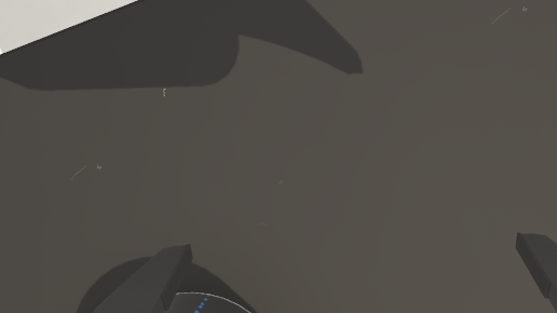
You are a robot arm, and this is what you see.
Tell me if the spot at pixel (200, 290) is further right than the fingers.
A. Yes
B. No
B
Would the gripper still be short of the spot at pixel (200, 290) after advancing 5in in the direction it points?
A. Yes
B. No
B
